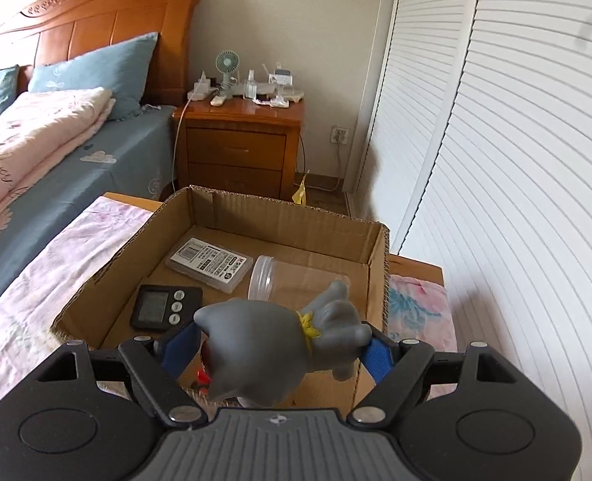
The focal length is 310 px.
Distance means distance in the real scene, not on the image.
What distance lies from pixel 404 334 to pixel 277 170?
0.939m

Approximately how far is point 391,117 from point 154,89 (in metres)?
0.964

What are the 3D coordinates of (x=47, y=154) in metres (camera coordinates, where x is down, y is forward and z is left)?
(-0.264, 0.677, 0.723)

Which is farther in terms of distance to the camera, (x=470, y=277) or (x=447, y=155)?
(x=447, y=155)

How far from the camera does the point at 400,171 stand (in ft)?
3.128

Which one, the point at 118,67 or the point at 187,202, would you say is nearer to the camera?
the point at 187,202

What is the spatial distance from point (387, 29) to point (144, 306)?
139.2 centimetres

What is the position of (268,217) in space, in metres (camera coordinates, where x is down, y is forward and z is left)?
(-0.027, 0.375, 0.033)

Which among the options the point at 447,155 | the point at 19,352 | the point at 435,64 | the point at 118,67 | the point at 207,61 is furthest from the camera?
the point at 207,61

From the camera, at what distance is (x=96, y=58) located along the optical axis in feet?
2.957

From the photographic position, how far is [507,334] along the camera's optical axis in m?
0.349

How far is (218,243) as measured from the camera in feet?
1.257

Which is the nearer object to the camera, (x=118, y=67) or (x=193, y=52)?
(x=118, y=67)

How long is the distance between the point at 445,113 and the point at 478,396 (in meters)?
0.685

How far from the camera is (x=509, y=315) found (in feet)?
1.161

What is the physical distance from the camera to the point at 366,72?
1256 mm

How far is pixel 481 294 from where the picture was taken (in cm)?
43.4

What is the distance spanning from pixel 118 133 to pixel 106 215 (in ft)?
2.130

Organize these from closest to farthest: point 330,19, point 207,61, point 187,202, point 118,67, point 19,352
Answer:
point 19,352, point 187,202, point 118,67, point 330,19, point 207,61

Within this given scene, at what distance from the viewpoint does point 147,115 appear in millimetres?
1028

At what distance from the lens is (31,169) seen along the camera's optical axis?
62.2cm

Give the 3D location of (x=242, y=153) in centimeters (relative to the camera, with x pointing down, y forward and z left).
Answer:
(-32.4, 111.4, 19.4)

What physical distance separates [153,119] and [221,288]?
950mm
